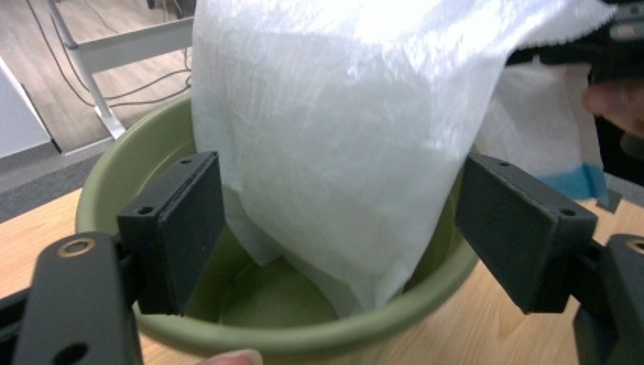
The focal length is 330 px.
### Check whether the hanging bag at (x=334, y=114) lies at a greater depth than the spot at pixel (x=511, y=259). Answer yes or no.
Yes

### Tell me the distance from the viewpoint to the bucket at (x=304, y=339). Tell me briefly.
4.5 inches, roughly.

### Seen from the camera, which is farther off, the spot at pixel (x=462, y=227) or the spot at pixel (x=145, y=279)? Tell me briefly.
The spot at pixel (x=462, y=227) is further.

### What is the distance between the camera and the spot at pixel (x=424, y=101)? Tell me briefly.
Its depth is about 4.6 inches.

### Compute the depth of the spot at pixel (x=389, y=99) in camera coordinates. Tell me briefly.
I'd estimate 4.8 inches.

